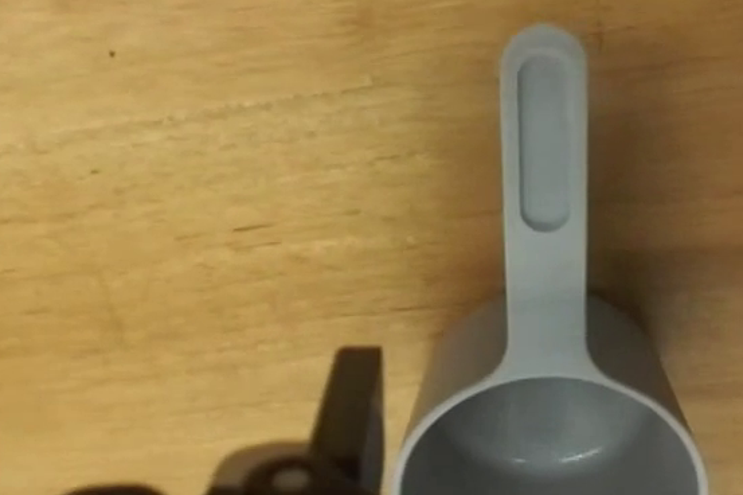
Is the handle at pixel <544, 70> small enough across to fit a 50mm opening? Yes.
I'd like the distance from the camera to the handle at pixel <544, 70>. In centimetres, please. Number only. 21.6
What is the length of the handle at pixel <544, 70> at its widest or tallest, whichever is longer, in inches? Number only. 3.2
